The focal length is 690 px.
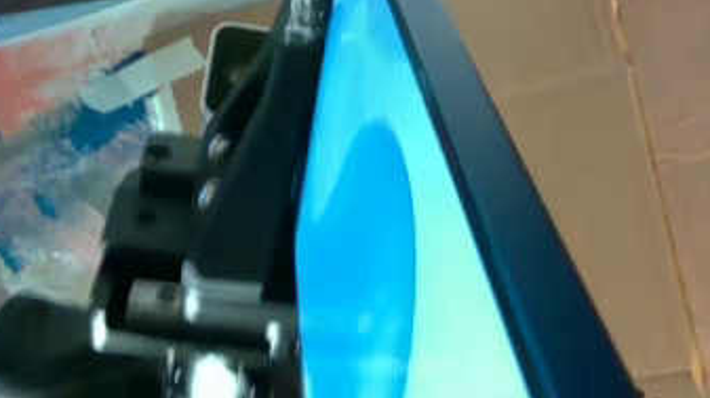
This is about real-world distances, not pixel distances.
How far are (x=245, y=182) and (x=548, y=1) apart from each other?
0.836m

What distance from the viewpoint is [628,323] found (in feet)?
2.912

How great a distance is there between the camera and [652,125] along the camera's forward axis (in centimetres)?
86.8

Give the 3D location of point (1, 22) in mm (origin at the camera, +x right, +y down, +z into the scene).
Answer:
(-528, -266, 967)

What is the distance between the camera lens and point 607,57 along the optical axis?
89.9 centimetres

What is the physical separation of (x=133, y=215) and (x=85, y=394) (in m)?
0.078

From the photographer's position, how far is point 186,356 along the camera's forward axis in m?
0.175

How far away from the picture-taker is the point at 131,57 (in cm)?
96.0

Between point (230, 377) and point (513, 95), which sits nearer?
point (230, 377)

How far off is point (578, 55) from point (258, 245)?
0.823 meters

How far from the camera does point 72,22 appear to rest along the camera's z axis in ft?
3.160

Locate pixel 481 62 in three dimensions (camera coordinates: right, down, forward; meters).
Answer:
(0.156, -0.174, 0.918)

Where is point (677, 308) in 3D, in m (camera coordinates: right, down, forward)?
(0.382, 0.134, 0.881)

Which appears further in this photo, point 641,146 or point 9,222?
point 9,222

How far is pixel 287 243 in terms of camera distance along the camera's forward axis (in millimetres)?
160

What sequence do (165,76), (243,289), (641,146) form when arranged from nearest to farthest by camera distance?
(243,289), (641,146), (165,76)

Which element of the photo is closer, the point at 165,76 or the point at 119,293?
the point at 119,293

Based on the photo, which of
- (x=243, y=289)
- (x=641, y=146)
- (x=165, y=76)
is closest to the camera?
(x=243, y=289)

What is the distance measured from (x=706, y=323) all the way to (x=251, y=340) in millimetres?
787

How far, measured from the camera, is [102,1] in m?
0.973

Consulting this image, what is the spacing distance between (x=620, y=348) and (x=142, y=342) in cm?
82.4

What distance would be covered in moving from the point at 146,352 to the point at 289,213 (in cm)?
5.7

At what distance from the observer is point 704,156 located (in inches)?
29.07
